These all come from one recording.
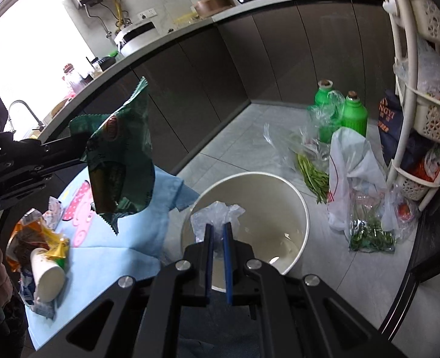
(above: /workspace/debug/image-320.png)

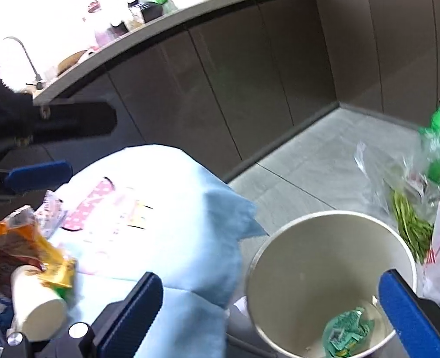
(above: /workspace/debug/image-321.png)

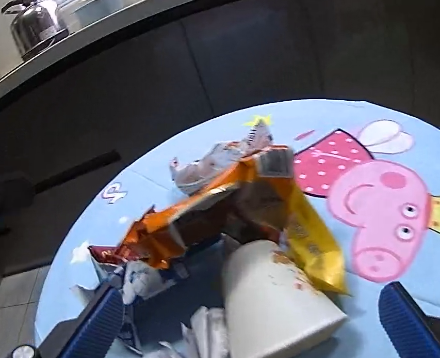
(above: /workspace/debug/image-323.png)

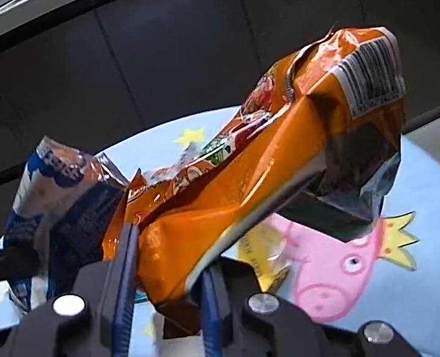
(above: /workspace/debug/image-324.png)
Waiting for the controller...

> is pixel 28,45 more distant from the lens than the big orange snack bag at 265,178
Yes
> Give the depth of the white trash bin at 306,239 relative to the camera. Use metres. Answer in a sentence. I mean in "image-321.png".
The camera is 0.352 metres from the white trash bin at 306,239.
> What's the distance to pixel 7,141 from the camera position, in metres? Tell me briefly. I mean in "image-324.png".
Looks like 0.906 metres.
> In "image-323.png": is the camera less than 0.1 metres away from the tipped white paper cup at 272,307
No
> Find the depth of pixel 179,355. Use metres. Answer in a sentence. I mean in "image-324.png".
The camera is 0.232 metres from pixel 179,355.
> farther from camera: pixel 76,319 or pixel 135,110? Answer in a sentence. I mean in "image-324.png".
The more distant is pixel 135,110.
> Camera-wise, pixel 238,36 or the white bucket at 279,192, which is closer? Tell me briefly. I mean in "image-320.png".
The white bucket at 279,192, I think.
